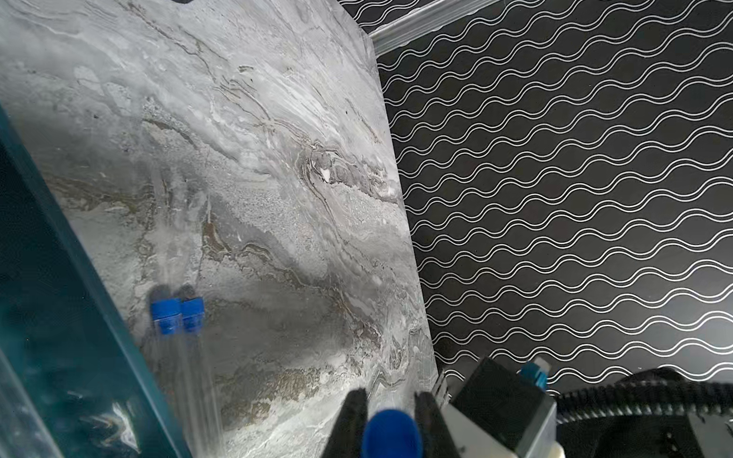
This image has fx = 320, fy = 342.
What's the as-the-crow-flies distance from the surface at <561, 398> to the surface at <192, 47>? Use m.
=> 0.344 m.
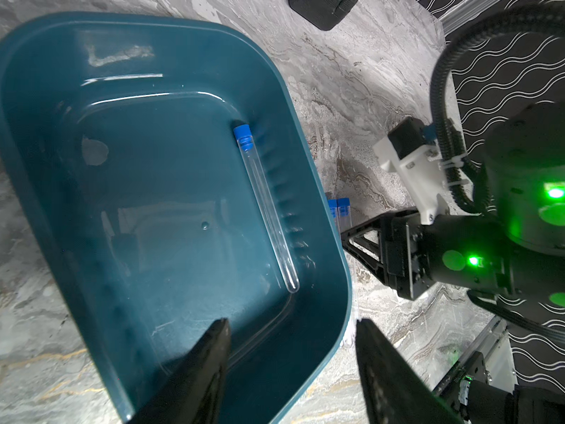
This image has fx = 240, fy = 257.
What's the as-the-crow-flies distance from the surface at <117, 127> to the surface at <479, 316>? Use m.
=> 0.677 m.
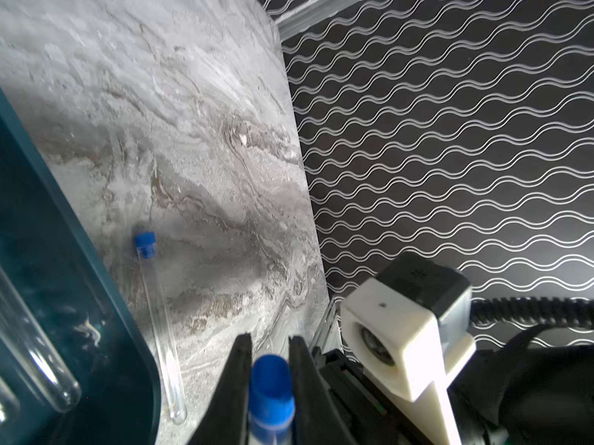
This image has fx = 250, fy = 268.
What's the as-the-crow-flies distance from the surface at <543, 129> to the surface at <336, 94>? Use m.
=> 0.429 m.
